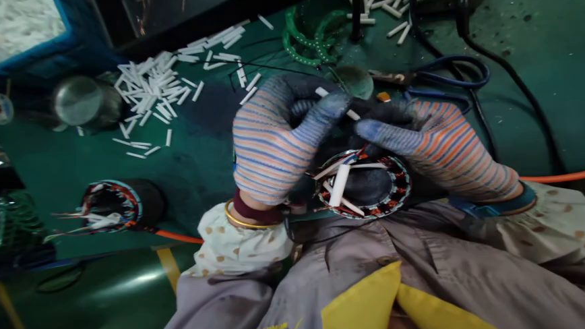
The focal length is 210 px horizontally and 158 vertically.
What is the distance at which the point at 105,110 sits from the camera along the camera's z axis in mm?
438

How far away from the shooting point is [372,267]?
178 mm

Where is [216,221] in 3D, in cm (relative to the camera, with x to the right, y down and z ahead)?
(-8.1, 8.2, 23.5)

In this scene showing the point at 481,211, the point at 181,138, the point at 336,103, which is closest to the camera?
the point at 336,103

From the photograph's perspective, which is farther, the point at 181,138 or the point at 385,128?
the point at 181,138

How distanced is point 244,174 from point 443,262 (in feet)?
0.70

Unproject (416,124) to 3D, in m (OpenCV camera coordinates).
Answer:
(0.108, -0.046, 0.180)

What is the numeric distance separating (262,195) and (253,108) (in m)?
0.09

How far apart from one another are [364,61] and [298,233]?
1.439 ft

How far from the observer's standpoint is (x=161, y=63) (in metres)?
0.41

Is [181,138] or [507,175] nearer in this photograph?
[507,175]

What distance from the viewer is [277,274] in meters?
0.29

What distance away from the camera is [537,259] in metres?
0.17

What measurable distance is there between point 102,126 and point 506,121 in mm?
653

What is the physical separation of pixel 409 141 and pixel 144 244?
54.7 cm

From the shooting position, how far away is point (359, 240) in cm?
23.3

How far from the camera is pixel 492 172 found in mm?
159

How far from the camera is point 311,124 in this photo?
6.69 inches

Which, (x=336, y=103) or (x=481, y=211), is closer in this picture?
(x=336, y=103)

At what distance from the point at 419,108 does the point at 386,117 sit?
2.8 centimetres

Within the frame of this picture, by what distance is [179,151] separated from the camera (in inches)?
16.53

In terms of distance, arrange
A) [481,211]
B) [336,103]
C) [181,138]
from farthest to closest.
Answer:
1. [181,138]
2. [481,211]
3. [336,103]

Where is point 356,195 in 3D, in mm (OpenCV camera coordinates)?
(95, 61, 304)
